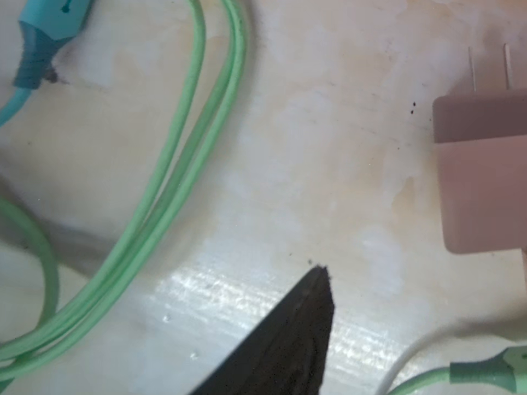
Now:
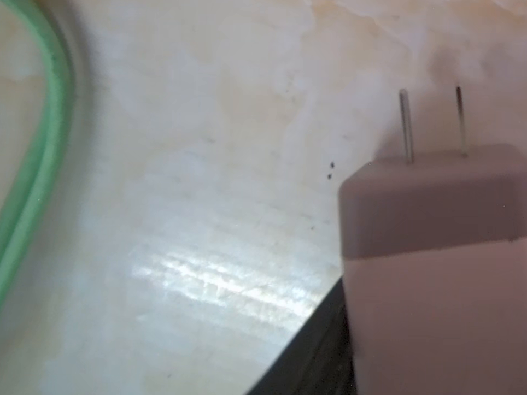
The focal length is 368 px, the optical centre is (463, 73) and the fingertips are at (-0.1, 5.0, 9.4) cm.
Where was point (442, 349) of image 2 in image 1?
[498, 202]
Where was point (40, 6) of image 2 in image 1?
out of view
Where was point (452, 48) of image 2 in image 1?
[498, 26]
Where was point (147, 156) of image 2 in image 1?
[288, 93]
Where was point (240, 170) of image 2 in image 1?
[350, 106]
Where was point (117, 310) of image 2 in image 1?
[259, 202]
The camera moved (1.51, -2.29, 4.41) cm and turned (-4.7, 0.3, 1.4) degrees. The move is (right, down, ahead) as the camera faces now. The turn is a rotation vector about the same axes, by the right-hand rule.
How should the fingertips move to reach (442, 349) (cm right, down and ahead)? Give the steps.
Same point in image 1: (498, 202)
Lens distortion: small
With the camera's turn undone = (498, 202) rotated by (4.7, -0.3, -1.4) degrees = (498, 168)
Parallax in y = 168 − 349 = -181 px
Pixels from centre = 168 − 73 = 95 px
Depth = (focal length × move down − pixels from centre × move ahead) ÷ parallax = (368 × (-2.29) − 95 × 4.41) ÷ (-181) = (-842.72 − 418.95) ÷ (-181) = -1261.67 ÷ (-181) = 7.0 cm
Right of the camera ≈ -0.4 cm
Down from the camera ≈ 4.9 cm
From the fingertips = (right, down, depth) − fingertips = (-0.4, 4.9, 7.0) − (-0.1, 5.0, 9.4) = (-0.3, -0.1, -2.4) cm
Between the fingers? maybe
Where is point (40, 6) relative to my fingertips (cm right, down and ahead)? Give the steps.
Same point in image 1: out of view, so can't triangulate
Estimated depth ≈ 9.2 cm
Right of the camera = (x − centre x) × depth ÷ focal length = (40 − 463) × 9.2 ÷ 368 = -10.6 cm
Down from the camera = (y − centre y) × depth ÷ focal length = (6 − 73) × 9.2 ÷ 368 = -1.7 cm
From the fingertips = (right, down, depth) − fingertips = (-10.6, -1.7, 9.2) − (-0.1, 5.0, 9.4) = (-10.5, -6.7, -0.2) cm
Between the fingers? no
